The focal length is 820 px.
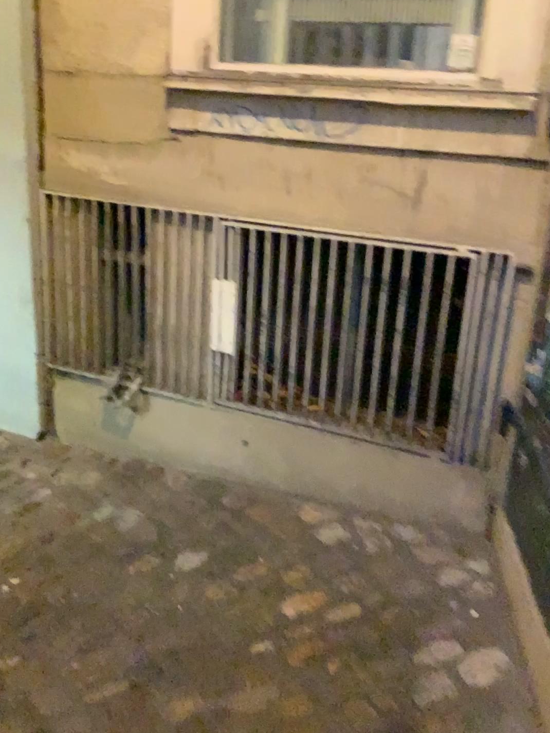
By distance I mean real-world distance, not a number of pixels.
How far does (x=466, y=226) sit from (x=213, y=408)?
1.00 metres

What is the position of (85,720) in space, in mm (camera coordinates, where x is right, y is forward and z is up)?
(-390, 1694, -727)

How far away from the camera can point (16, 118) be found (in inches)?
103

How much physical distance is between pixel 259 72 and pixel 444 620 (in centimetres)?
150

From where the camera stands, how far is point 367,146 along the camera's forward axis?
215cm

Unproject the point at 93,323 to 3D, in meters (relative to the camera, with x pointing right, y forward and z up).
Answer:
(-0.62, 2.79, 0.15)

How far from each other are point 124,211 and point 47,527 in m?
1.00

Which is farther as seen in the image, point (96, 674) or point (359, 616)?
point (359, 616)

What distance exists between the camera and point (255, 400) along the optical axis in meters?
2.57

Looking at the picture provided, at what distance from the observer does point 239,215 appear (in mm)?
2377

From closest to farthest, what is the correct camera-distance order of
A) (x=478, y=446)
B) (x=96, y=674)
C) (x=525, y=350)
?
(x=96, y=674), (x=525, y=350), (x=478, y=446)

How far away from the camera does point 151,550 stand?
228cm

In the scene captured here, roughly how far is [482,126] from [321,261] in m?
0.78

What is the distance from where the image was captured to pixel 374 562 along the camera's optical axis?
7.25ft

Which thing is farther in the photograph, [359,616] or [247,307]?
[247,307]

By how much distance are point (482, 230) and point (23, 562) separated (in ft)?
4.93

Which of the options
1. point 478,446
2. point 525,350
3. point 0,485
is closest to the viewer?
point 525,350

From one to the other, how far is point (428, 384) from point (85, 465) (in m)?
1.20

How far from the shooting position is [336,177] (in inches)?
87.2

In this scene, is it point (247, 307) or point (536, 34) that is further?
point (247, 307)

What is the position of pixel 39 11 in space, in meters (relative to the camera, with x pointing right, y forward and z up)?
(-0.73, 2.50, 1.10)

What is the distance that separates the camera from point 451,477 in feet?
7.53

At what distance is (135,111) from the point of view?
96.1 inches
